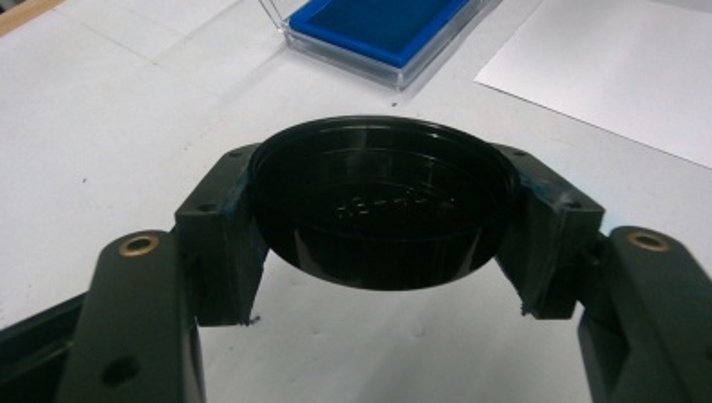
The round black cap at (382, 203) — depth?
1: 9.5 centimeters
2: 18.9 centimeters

1

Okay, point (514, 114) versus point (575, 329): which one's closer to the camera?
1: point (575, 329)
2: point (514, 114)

1

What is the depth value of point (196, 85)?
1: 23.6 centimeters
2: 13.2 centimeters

1

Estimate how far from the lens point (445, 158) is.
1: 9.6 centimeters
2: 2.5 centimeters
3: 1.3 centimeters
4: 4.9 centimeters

1

